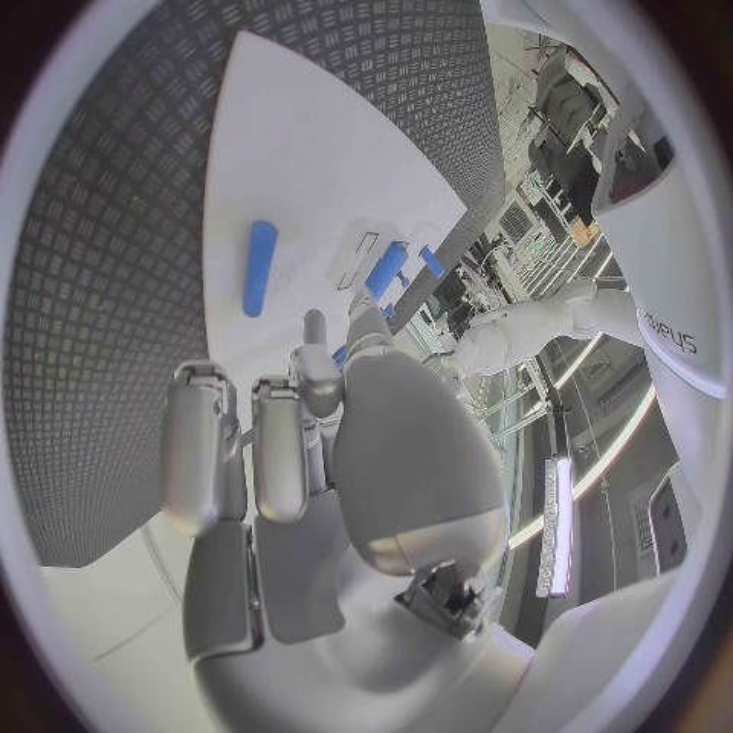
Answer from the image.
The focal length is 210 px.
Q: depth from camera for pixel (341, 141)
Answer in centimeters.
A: 8.7 cm
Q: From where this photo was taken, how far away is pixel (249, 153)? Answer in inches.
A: 2.5 in
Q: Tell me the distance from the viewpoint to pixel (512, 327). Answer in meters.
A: 0.373 m
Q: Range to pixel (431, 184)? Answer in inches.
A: 6.9 in
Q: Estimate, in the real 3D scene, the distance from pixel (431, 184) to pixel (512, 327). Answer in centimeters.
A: 33.5 cm
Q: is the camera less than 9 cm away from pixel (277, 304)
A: no
